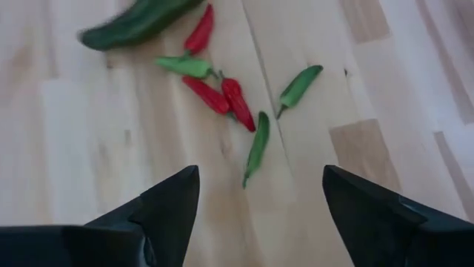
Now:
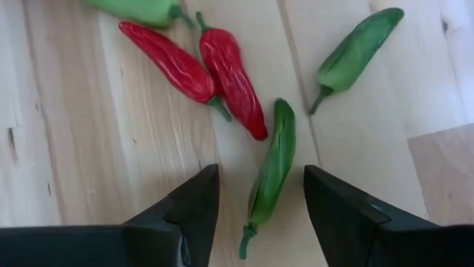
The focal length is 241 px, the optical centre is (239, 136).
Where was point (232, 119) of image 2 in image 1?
[238, 122]
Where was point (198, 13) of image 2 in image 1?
[220, 71]
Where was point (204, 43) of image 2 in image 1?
[224, 86]
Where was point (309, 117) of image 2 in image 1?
[277, 120]
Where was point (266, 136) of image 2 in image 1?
[255, 129]
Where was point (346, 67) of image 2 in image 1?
[292, 95]
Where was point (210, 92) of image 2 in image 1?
[227, 109]
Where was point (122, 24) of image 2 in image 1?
[183, 78]
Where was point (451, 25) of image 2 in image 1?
[349, 71]
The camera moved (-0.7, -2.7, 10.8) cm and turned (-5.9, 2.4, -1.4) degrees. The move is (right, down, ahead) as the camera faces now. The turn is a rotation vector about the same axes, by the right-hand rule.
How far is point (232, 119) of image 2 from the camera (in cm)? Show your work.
Same point in image 1: (238, 122)
Lens distortion: small
Without the rotation = (238, 122) rotated by (5.9, -2.4, 1.4) degrees = (228, 97)
Parallax in y = 97 − 119 = -22 px
Pixels from centre = 97 − 136 = -39 px
Depth = (focal length × move down − pixels from centre × move ahead) / parallax = (241 × (-2.7) − (-39) × 10.8) / (-22) = (-650.7 − (-421.2)) / (-22) = -229.5 / (-22) = 10.4 cm
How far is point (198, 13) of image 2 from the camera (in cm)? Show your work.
Same point in image 1: (220, 71)
Lens distortion: small
Without the rotation = (220, 71) rotated by (5.9, -2.4, 1.4) degrees = (211, 43)
Parallax in y = 43 − 13 = 30 px
Pixels from centre = 43 − 136 = -93 px
Depth = (focal length × move down − pixels from centre × move ahead) / parallax = (241 × (-2.7) − (-93) × 10.8) / 30 = (-650.7 − (-1004.4)) / 30 = 353.7 / 30 = 11.8 cm
